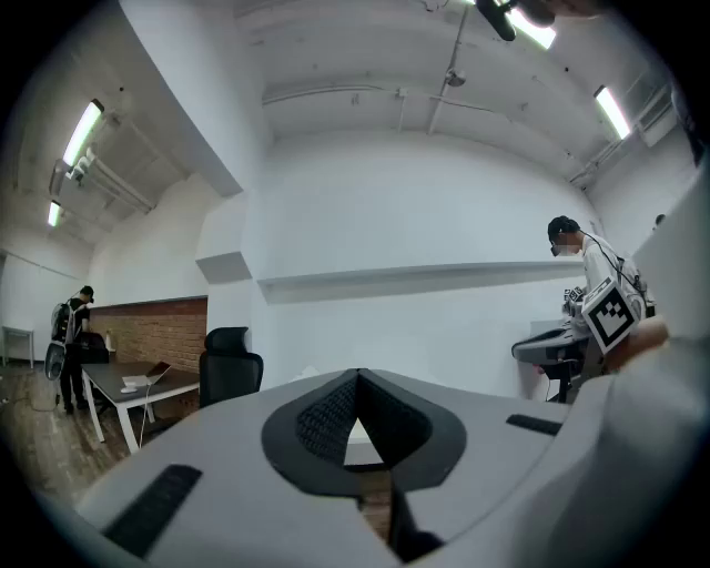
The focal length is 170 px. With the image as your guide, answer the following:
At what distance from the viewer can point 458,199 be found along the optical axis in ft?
3.84

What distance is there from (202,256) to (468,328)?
1960 millimetres

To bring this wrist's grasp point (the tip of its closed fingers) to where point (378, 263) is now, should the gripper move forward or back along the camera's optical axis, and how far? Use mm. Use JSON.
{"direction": "forward", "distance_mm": 931}

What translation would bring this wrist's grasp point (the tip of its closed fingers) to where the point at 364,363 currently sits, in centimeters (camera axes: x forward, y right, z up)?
(94.6, 4.4, -48.1)

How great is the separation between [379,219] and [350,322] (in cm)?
74.5

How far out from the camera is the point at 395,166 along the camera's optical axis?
1249 mm

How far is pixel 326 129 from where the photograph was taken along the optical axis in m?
1.43

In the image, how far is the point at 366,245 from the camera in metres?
1.07

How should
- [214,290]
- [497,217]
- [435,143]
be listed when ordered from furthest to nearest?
[435,143] > [497,217] > [214,290]

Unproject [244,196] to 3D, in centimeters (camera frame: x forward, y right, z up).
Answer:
(101.1, -81.9, 63.6)

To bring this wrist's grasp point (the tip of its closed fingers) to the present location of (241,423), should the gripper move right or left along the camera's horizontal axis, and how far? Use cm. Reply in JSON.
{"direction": "left", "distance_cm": 5.1}

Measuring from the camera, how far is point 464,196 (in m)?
1.18

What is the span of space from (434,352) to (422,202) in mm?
1105

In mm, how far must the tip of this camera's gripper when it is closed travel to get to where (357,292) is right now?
1059

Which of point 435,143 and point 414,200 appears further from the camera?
point 435,143

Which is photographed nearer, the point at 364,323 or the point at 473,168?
the point at 364,323

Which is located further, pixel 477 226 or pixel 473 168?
pixel 473 168

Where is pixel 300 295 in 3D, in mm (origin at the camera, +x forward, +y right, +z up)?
(1168, -407, -87)

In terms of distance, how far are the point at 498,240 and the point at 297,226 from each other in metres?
1.56

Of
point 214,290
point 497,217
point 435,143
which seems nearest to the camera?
point 214,290

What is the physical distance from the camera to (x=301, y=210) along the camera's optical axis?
1.15 meters

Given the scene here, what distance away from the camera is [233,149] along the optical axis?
32.79 inches

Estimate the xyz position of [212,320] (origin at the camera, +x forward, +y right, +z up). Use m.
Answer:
(0.944, -1.006, -0.255)

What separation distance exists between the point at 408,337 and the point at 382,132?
6.518 feet

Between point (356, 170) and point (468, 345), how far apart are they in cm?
164.4

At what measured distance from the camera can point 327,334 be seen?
1.10 m

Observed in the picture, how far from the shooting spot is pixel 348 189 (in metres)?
1.19
